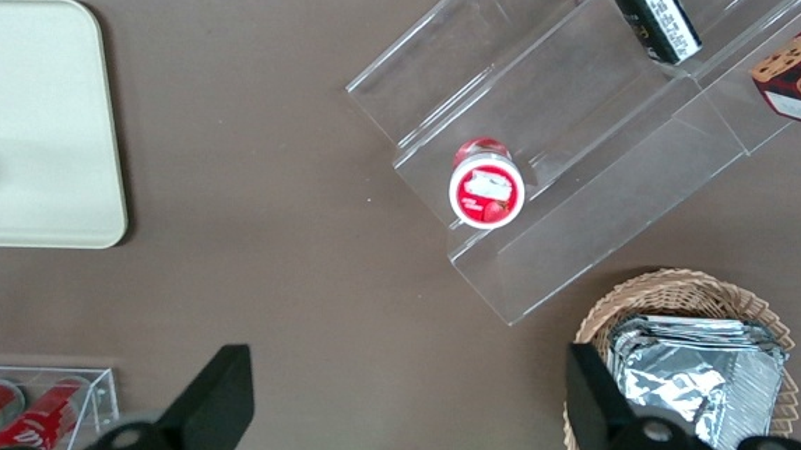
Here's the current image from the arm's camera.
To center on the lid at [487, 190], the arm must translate right.
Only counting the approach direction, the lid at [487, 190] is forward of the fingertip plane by 240 millimetres.
